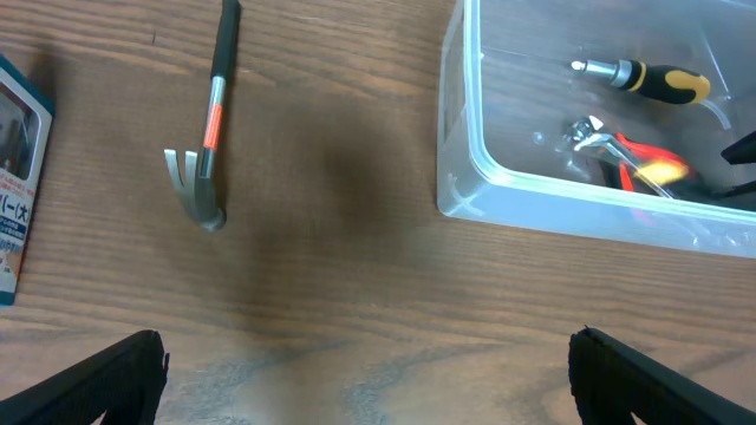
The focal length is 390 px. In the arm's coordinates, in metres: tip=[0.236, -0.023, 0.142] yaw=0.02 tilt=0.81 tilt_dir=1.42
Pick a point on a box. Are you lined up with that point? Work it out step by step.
Box: pixel (18, 177)
Going straight down, the gripper lands at: (333, 348)
Error right in the image ≈ -0.190 m
Error up in the image ≈ 0.093 m
Image right, in the arm's axes = (cos(yaw), sin(yaw)) = (cos(0.02), sin(0.02)) = (1.000, 0.020)
Image up, in the arm's axes = (-sin(yaw), cos(yaw)) = (-0.020, 1.000)
Move = error right × image right + error up × image up = -0.190 × (1.000, 0.020) + 0.093 × (-0.020, 1.000) = (-0.192, 0.089) m
New position = tip + move = (0.236, -0.023) + (-0.192, 0.089) = (0.044, 0.066) m
Length of the move = √((-0.192)² + 0.089²) = 0.212 m
Lined up (within 0.02 m)? 0.212 ≥ 0.02, so no
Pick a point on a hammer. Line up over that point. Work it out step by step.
Hammer: pixel (215, 118)
Going straight down, the gripper lands at: (333, 348)
Error right in the image ≈ -0.084 m
Error up in the image ≈ 0.140 m
Image right, in the arm's axes = (cos(yaw), sin(yaw)) = (cos(0.02), sin(0.02)) = (1.000, 0.020)
Image up, in the arm's axes = (-sin(yaw), cos(yaw)) = (-0.020, 1.000)
Move = error right × image right + error up × image up = -0.084 × (1.000, 0.020) + 0.140 × (-0.020, 1.000) = (-0.087, 0.138) m
New position = tip + move = (0.236, -0.023) + (-0.087, 0.138) = (0.149, 0.115) m
Length of the move = √((-0.087)² + 0.138²) = 0.163 m
Lined up to begin with (within 0.02 m)? 0.163 ≥ 0.02, so no
